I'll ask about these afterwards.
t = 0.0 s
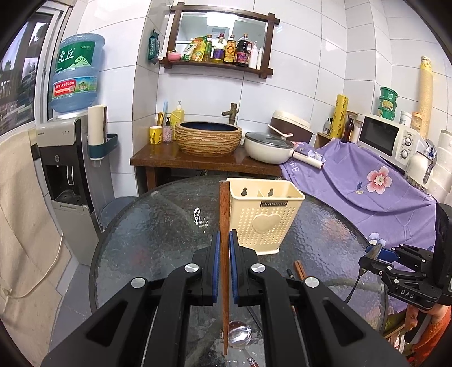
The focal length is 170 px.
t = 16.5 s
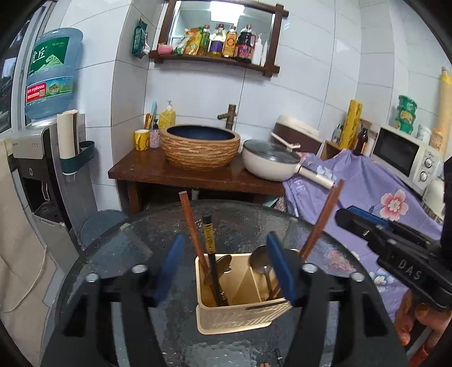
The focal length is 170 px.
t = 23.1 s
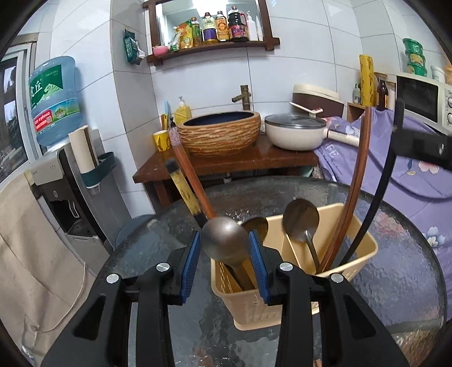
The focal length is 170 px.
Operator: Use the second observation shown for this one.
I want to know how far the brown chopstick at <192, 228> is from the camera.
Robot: 17.5 centimetres
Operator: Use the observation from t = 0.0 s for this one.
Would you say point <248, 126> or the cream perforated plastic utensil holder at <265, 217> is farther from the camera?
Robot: point <248, 126>
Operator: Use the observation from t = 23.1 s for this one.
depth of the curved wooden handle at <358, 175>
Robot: 13.3 centimetres
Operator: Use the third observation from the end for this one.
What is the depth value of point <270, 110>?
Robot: 116.1 centimetres
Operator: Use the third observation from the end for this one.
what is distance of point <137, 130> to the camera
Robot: 82.3 centimetres
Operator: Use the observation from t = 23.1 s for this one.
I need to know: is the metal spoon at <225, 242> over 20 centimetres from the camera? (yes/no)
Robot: no
